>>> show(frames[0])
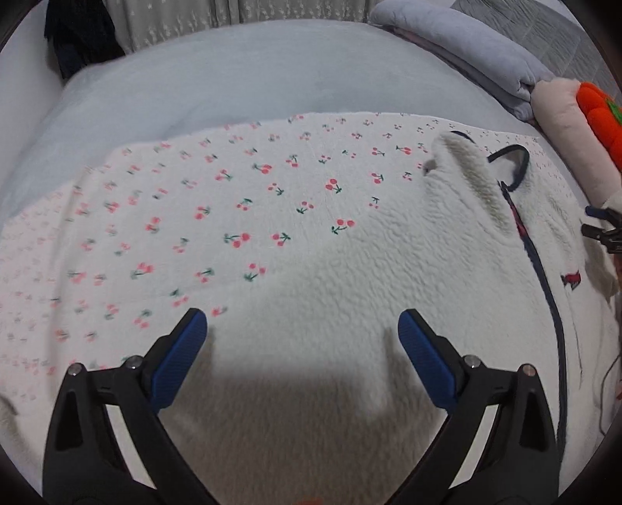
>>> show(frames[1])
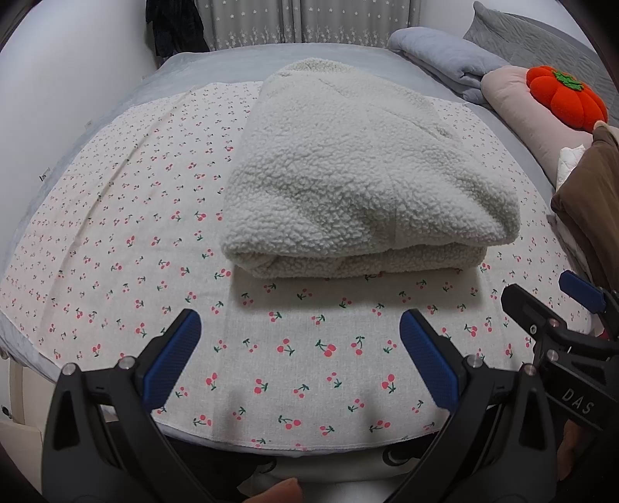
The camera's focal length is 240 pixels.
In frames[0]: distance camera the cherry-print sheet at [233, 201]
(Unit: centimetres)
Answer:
16.1 cm
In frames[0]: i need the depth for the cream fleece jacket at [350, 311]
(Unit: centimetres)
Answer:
12.2 cm
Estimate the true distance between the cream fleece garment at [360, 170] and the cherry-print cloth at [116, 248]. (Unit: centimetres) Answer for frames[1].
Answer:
29.0 cm
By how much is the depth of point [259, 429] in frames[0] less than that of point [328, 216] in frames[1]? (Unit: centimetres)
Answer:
7.5 cm
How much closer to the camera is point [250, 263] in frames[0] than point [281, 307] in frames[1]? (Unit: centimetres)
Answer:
6.0 cm
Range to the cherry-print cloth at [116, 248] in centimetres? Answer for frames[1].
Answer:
23.5 cm
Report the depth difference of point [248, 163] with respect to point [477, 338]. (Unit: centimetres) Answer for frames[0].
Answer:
6.7 cm
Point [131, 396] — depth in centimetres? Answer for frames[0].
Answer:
4.8 cm
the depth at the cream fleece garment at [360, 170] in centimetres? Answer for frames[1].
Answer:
16.4 cm
